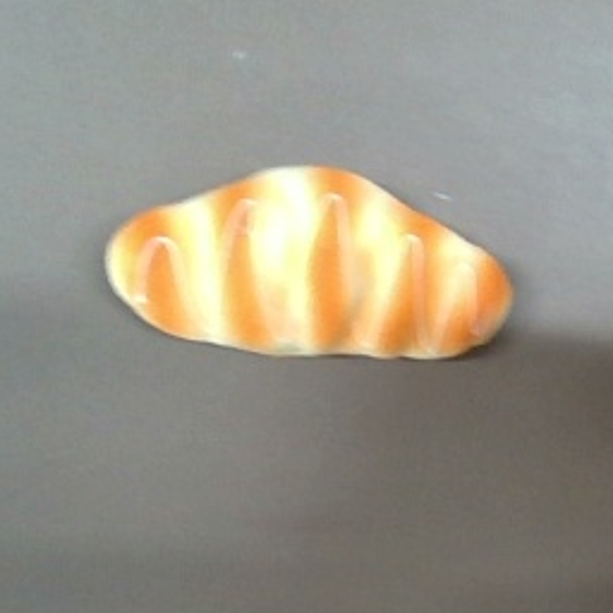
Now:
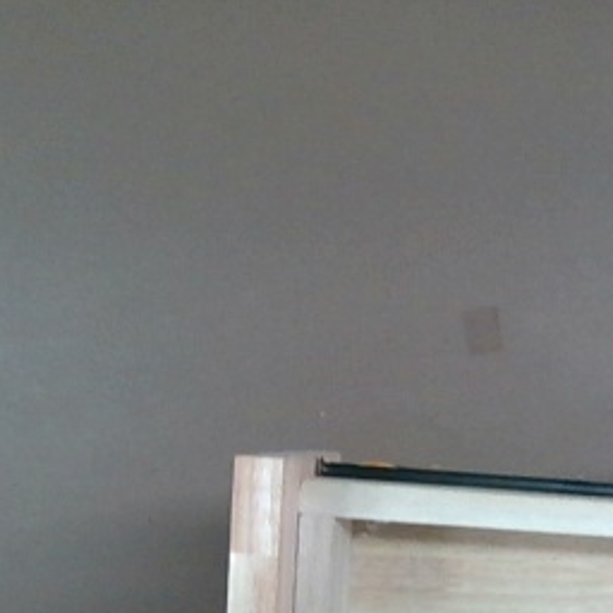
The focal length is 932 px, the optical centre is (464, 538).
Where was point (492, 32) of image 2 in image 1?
out of view
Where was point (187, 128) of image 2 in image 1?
out of view
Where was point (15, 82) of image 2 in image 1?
out of view
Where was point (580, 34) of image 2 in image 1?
out of view
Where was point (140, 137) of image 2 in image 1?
out of view
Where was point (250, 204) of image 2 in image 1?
out of view
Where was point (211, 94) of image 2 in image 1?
out of view
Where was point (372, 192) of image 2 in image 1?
out of view
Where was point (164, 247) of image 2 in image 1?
out of view
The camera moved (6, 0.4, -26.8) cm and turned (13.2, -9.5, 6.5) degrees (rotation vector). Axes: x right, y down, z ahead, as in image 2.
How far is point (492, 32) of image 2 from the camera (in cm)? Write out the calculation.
Same point in image 1: out of view, so can't triangulate
Estimated depth ~ 59.4 cm
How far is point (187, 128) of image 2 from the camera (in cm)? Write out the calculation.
Same point in image 1: out of view, so can't triangulate
Estimated depth ~ 59.7 cm
